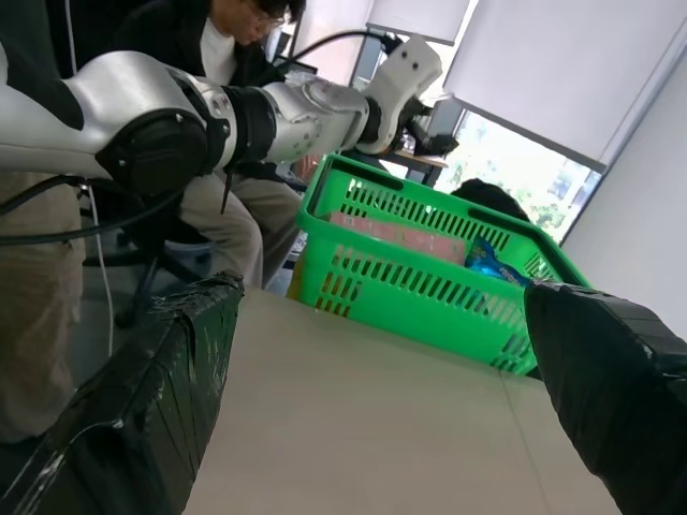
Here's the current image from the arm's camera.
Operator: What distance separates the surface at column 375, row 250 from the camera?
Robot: 42.7 cm
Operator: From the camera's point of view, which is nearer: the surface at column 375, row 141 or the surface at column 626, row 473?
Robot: the surface at column 626, row 473
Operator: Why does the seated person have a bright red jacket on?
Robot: The seated person's jacket is actually dark, worn over a white top.
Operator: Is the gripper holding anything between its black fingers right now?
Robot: No, the gripper's fingers are open with nothing held between them.
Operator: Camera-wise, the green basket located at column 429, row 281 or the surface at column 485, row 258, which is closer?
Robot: the green basket located at column 429, row 281
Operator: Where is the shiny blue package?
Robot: Inside the green basket
